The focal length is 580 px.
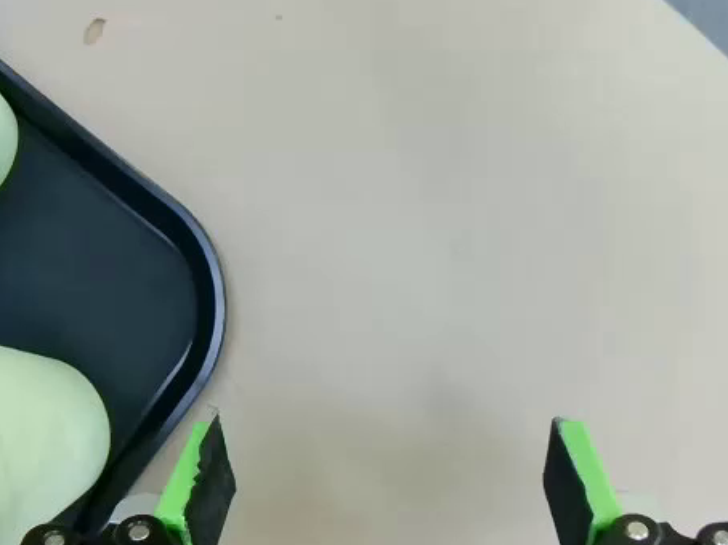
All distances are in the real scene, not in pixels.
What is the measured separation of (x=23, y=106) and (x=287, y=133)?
0.118m

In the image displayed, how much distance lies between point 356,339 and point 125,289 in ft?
0.299

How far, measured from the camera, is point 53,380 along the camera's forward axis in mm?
170

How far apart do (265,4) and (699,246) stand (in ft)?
0.756

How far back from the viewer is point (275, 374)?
22.1cm

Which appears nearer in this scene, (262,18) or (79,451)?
(79,451)

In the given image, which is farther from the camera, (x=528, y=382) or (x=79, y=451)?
(x=528, y=382)

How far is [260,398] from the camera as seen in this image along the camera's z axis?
21.9cm

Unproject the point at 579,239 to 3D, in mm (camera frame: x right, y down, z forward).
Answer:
(94, -14, 243)

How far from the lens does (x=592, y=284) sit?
24.1cm

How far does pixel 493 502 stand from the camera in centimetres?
22.2

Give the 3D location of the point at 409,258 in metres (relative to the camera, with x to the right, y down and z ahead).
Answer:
(0.018, -0.005, 0.235)

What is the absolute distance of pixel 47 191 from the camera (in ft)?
0.695

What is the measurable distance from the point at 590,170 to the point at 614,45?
2.75 inches

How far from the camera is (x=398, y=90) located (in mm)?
241

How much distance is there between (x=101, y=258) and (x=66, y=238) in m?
0.018

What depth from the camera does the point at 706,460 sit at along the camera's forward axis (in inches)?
9.08

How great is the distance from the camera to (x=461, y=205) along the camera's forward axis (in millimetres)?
239

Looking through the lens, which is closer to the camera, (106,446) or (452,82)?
(106,446)

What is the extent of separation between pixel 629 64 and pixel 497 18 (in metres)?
0.071

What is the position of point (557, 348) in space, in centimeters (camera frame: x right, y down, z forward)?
(8.1, 3.2, 23.5)
